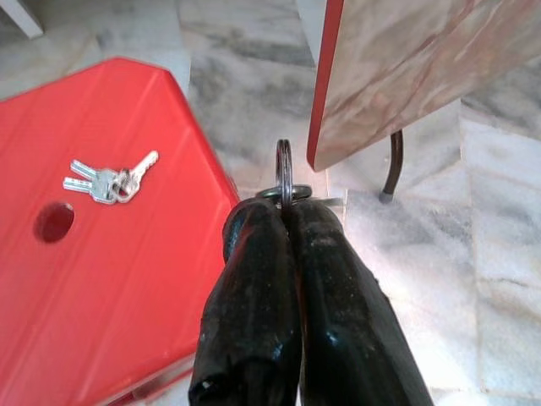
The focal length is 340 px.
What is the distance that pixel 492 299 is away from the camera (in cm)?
66.4

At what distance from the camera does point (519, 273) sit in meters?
0.681

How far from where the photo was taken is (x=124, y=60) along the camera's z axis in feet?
1.047

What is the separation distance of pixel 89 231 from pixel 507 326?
74.6 centimetres

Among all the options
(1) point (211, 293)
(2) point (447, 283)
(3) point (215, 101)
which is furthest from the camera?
(3) point (215, 101)

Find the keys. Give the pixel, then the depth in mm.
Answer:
[111, 179], 269 mm

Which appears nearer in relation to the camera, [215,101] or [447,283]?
[447,283]

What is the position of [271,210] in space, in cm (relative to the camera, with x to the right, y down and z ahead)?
(0.1, 0.3, 8.1)

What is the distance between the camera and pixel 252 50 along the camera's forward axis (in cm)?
86.1

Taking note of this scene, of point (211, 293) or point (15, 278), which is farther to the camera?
point (15, 278)

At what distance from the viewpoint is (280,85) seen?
0.828 m

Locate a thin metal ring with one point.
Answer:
(285, 165)

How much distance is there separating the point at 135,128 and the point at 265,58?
642mm

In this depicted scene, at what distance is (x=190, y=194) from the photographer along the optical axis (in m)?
0.268

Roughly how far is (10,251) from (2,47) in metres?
0.894

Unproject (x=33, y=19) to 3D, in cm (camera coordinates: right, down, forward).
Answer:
(-58.3, -44.5, 83.8)

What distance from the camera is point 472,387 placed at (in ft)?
2.006

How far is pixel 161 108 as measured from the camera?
0.299 m

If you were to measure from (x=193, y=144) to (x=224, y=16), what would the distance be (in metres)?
0.750
